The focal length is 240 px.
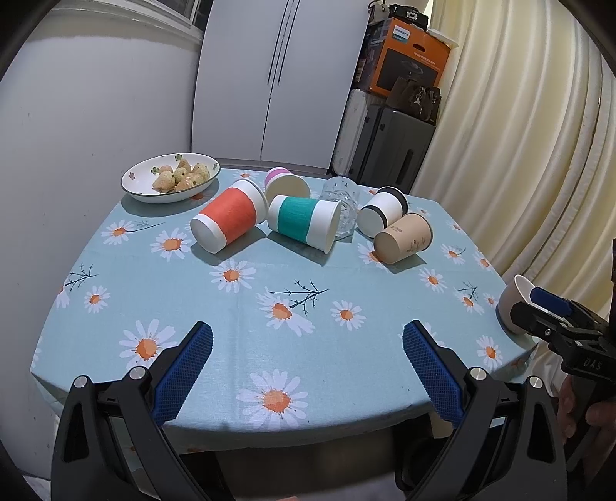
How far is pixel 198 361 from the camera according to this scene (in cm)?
9.2

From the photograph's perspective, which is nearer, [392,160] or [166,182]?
[166,182]

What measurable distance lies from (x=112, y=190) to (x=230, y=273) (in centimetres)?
72.7

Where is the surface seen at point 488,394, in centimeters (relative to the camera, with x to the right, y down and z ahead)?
(6.0, 4.5, 5.2)

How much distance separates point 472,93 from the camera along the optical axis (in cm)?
78.0

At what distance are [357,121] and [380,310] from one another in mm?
1383

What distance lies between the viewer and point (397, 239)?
12.87 inches

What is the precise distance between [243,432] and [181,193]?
0.34 meters

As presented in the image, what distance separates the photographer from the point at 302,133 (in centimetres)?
146.3

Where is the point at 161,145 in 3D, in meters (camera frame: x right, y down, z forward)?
(-0.754, -0.576, 0.945)

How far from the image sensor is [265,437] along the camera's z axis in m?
0.16

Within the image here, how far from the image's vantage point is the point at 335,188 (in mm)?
367

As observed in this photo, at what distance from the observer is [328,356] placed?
225 millimetres

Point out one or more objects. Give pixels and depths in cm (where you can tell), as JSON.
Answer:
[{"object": "clear glass", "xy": [341, 206]}, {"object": "orange cup", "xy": [229, 221], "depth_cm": 27.7}, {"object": "black-and-white cup", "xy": [383, 216], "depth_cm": 37.3}, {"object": "brown paper cup", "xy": [404, 239], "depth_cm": 33.2}, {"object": "teal cup", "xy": [304, 222], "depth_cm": 31.0}, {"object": "pink cup", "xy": [287, 187], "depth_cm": 35.6}]

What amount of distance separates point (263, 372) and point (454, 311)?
286 millimetres

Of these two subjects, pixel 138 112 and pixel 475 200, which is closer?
pixel 138 112

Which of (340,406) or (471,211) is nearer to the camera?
(340,406)

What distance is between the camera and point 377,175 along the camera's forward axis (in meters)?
1.20
